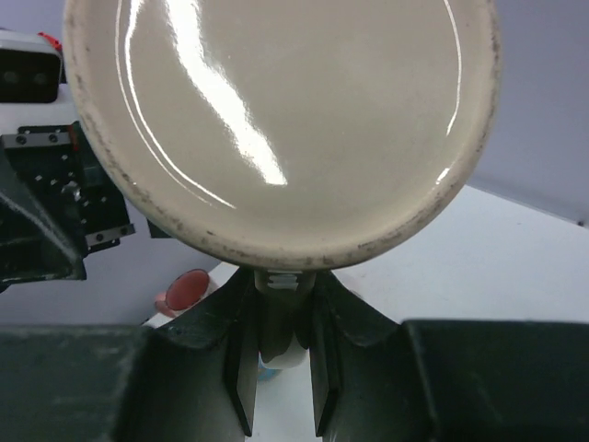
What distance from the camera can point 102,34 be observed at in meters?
0.071

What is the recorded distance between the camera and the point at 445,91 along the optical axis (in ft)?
0.257

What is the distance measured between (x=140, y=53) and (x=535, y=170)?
66.7 centimetres

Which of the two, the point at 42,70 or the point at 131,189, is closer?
the point at 131,189

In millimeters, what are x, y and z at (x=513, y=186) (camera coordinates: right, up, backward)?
(395, 60, -644)

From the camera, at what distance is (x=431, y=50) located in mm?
79

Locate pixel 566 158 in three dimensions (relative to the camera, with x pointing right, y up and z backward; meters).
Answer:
(0.405, 0.090, -0.529)

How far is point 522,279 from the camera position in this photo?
1.757 ft

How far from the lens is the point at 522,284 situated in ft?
1.739

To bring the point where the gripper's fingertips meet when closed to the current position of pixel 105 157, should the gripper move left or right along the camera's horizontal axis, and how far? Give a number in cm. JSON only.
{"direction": "left", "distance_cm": 3.3}

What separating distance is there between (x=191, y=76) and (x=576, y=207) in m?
0.683

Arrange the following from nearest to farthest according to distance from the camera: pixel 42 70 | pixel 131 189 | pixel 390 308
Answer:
pixel 131 189
pixel 42 70
pixel 390 308

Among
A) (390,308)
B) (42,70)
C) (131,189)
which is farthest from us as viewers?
(390,308)

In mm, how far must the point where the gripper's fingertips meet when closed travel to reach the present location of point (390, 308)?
481

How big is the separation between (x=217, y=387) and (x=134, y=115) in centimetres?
5.4

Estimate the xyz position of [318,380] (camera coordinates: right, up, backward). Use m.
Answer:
(0.008, -0.050, -0.112)

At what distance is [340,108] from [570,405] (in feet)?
0.205

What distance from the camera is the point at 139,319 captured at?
2.711ft

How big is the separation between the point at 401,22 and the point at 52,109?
286 mm

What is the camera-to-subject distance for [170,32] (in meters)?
0.076

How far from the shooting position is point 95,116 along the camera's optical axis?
0.070 metres

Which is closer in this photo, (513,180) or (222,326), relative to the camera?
(222,326)

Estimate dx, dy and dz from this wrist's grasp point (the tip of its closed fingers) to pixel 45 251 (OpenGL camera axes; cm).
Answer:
(-13.7, 0.1, -5.3)

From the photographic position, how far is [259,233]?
72 mm

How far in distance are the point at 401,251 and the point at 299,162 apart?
619 millimetres

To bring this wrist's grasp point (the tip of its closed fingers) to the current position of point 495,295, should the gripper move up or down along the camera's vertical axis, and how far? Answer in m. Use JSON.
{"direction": "down", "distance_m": 0.093}

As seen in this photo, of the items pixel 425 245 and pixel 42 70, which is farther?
pixel 425 245
